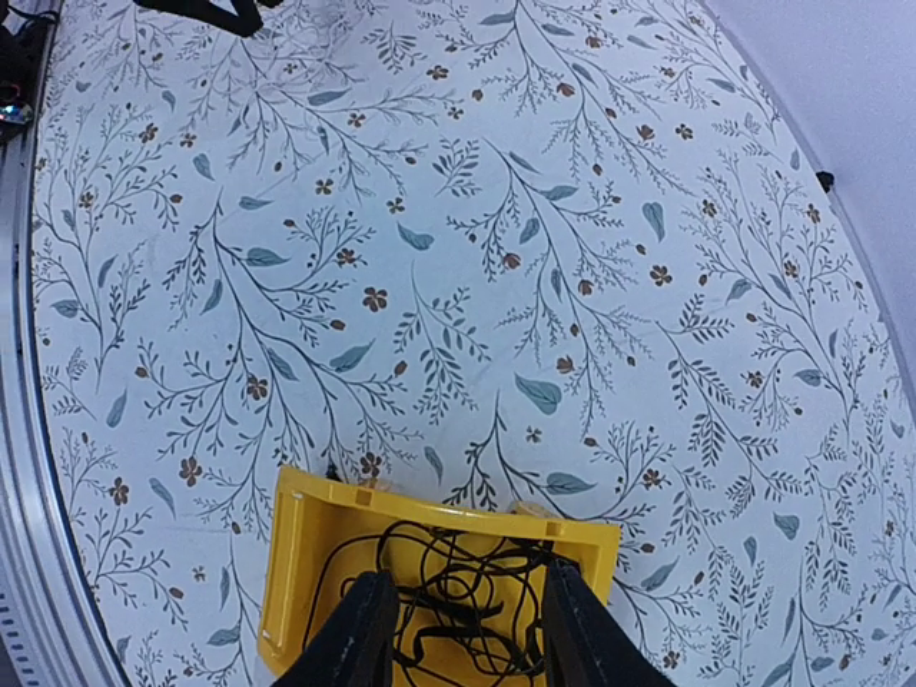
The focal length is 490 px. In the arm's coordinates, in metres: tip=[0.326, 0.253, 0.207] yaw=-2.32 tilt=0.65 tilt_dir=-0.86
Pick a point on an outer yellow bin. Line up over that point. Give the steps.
Outer yellow bin: at (319, 514)
Spot straight below the gripper: (442, 513)
Offset right in the picture ≈ -0.070 m
Offset up in the picture ≈ -0.012 m
Picture right, in the arm's axes = (cos(yaw), sin(yaw)) = (cos(-2.32), sin(-2.32)) = (-0.681, -0.732)
Picture up, in the arm's axes = (-sin(yaw), cos(yaw)) = (0.732, -0.681)
Move = offset right × picture right + offset up × picture up = -0.070 × (-0.681, -0.732) + (-0.012) × (0.732, -0.681) = (0.039, 0.059) m
Goal = tip + move = (0.326, 0.253) + (0.039, 0.059) = (0.365, 0.312) m
Length of the move = √(0.039² + 0.059²) = 0.071 m
Already lined up (within 0.02 m)? 0.071 ≥ 0.02, so no
